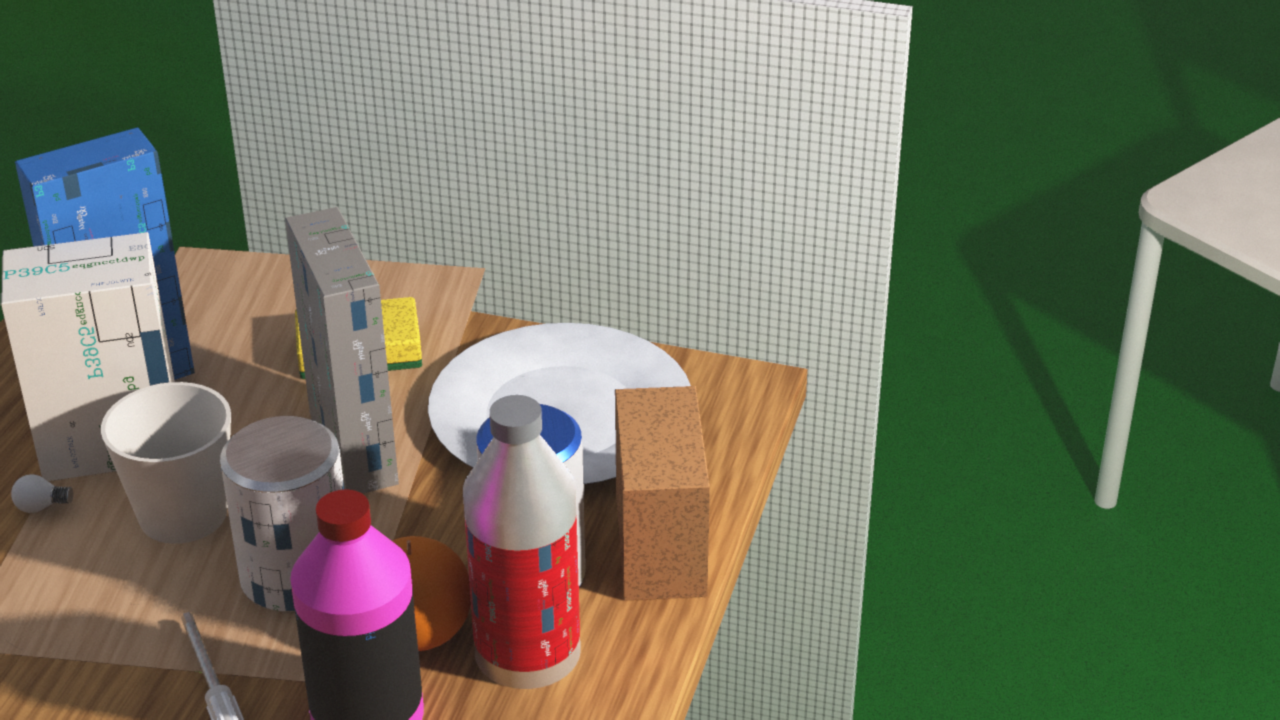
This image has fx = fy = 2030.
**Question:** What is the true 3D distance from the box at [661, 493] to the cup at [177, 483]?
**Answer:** 1.1 feet

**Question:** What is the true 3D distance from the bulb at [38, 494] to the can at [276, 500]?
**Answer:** 0.7 feet

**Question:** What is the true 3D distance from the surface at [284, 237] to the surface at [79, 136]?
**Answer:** 5.1 feet

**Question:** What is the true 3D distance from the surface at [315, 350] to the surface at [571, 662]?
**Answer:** 1.0 feet

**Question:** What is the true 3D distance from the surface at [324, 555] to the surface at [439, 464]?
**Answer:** 1.0 feet

